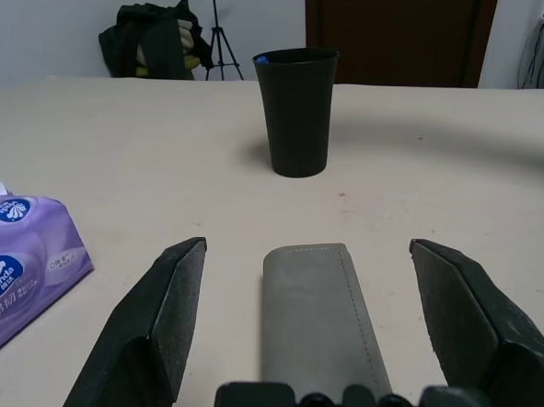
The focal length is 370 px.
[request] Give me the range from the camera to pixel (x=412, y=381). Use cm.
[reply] Close to 17.9 cm.
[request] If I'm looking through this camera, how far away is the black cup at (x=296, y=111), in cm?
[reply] 33.9 cm.
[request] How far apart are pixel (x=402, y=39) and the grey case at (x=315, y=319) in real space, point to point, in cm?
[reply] Somewhere around 212.6 cm.
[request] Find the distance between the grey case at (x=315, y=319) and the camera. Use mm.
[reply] About 186 mm from the camera.
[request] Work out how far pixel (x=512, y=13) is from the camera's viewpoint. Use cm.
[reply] About 178.5 cm.
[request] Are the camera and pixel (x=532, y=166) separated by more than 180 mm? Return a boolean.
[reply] true
